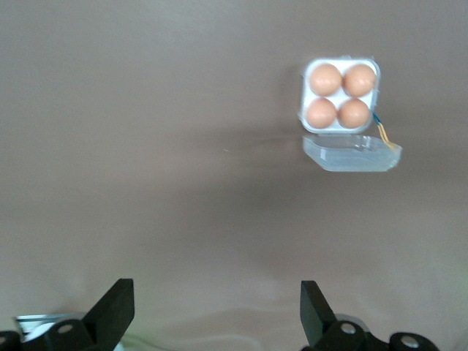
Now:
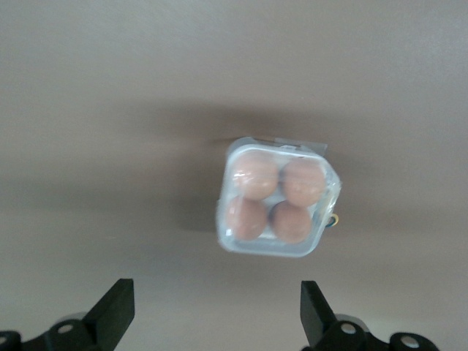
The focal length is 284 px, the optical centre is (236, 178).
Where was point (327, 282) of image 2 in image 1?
[389, 175]
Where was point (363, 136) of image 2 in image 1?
[400, 44]
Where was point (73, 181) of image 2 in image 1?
[199, 111]
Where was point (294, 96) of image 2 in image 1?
[343, 23]
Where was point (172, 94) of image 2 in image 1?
[260, 37]
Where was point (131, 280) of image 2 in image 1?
on the gripper
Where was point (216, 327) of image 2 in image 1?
[304, 222]
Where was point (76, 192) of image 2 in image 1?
[201, 119]
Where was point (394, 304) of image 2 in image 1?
[452, 192]
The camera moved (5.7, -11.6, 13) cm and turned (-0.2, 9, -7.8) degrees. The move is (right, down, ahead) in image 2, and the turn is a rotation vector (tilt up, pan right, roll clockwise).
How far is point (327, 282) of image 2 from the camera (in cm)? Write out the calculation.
Match in image 1: (389, 175)
Lens distortion: small
Corrected for the turn = (389, 175) rotated by (0.2, -9, 7.8) degrees = (335, 191)
Shift in y = 191 - 282 = -91 px
Pixels from centre = 191 - 178 = 13 px
Depth = (focal length * move down - pixels from centre * move ahead) / shift = (284 * (-11.6) - 13 * 13) / (-91) = (-3294.4 - 169) / (-91) = -3463.4 / (-91) = 38.1 cm
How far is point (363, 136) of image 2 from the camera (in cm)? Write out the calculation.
Match in image 1: (400, 44)
Lens distortion: small
Corrected for the turn = (400, 44) rotated by (0.2, -9, 7.8) degrees = (360, 72)
Shift in y = 72 - 136 = -64 px
Pixels from centre = 72 - 178 = -106 px
Depth = (focal length * move down - pixels from centre * move ahead) / shift = (284 * (-11.6) - (-106) * 13) / (-64) = (-3294.4 - (-1378)) / (-64) = -1916.4 / (-64) = 29.9 cm
